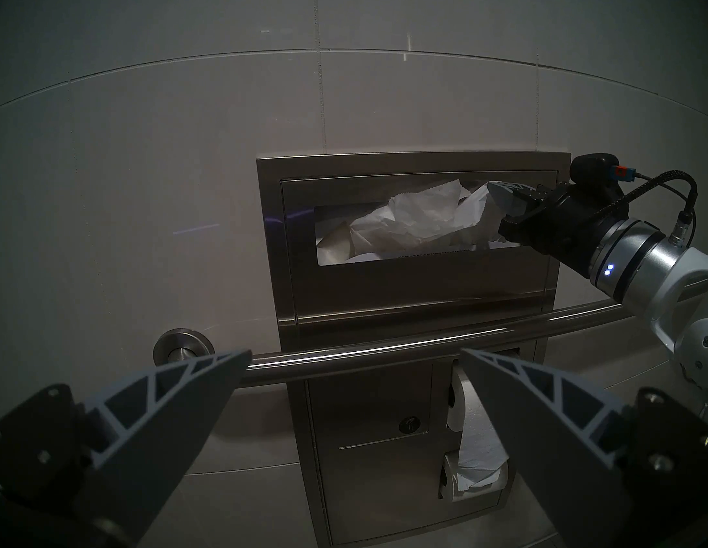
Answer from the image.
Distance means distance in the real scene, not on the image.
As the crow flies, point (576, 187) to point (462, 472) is 48.2cm.
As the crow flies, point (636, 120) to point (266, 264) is 63.9cm.
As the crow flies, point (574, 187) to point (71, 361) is 66.5cm.
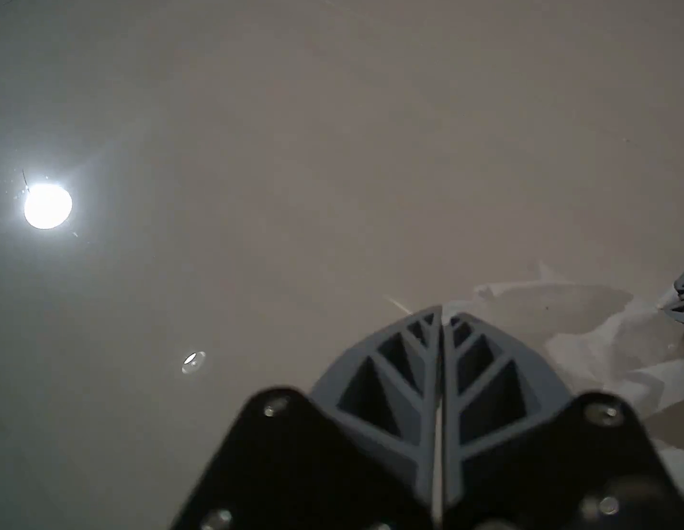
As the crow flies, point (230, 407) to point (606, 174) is 20.2cm.
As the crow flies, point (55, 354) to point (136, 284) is 4.3cm.
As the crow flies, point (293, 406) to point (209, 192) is 17.3cm.
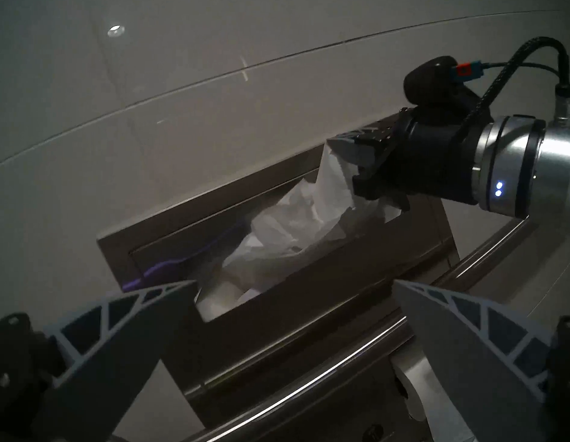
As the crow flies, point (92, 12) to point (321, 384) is 49.6cm.
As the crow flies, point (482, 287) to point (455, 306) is 50.8cm.
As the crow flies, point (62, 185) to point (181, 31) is 21.9cm.
